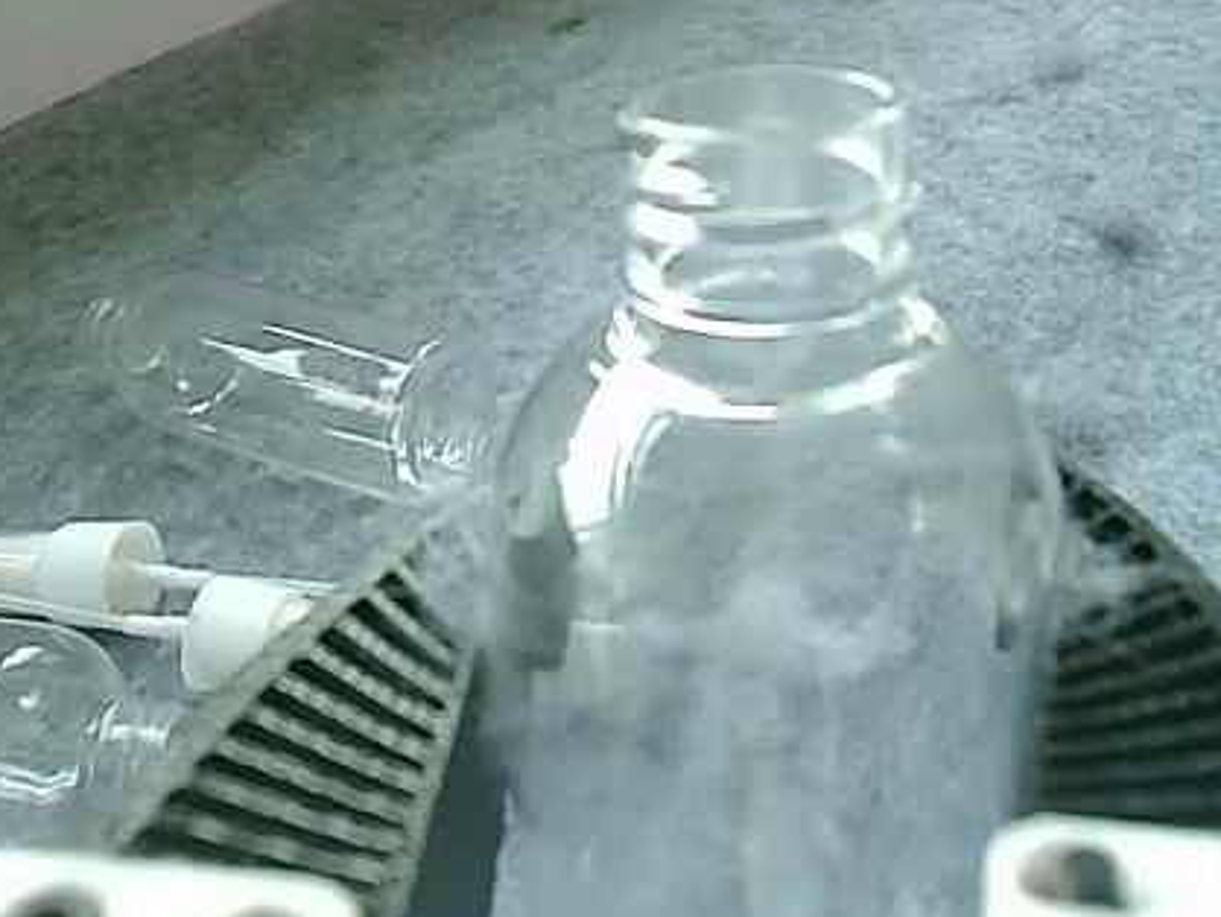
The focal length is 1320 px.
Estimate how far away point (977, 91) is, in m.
0.476
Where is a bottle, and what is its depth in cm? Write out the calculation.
Position in the image: (833, 649)
Edge pixels: (498, 532), (1064, 532)
Span in the image = 1064 - 498 = 566 px
True span ~ 4.8 cm
Depth = focal length * true span / span in the image = 1320 * 4.8 / 566 = 11.2 cm
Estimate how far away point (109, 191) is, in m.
0.457
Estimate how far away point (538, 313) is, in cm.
38.0
